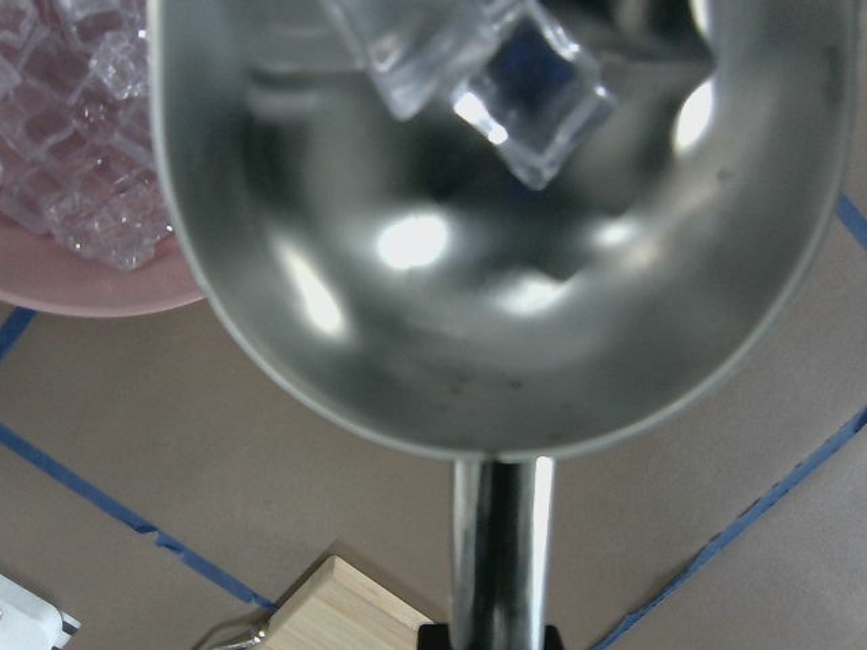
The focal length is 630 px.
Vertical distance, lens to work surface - 32.3 cm
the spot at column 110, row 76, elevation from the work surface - 7.0 cm
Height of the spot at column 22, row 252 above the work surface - 6.9 cm
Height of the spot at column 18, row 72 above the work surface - 6.9 cm
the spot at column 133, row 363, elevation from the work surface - 0.0 cm
